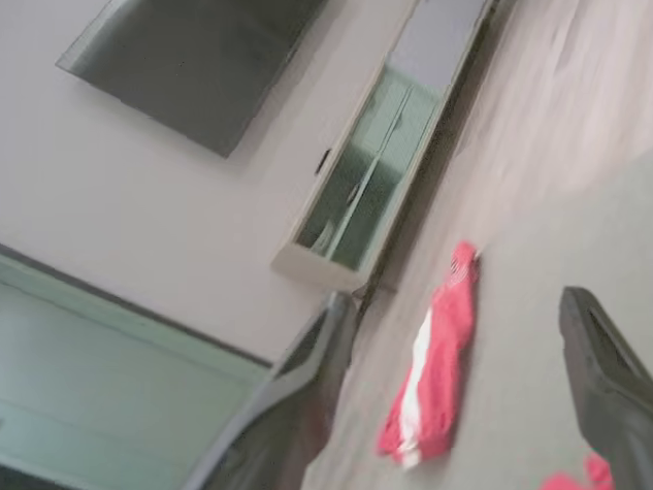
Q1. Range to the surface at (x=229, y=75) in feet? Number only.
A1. 8.4

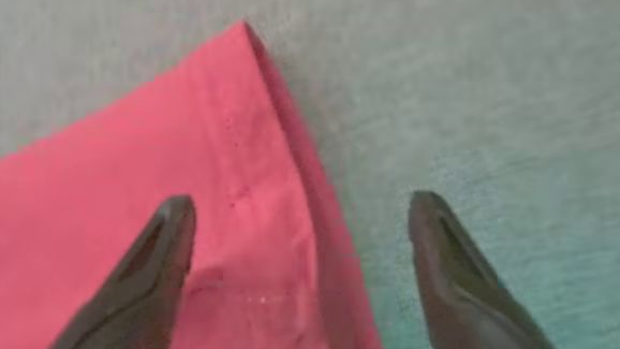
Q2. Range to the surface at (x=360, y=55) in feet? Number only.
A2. 0.5

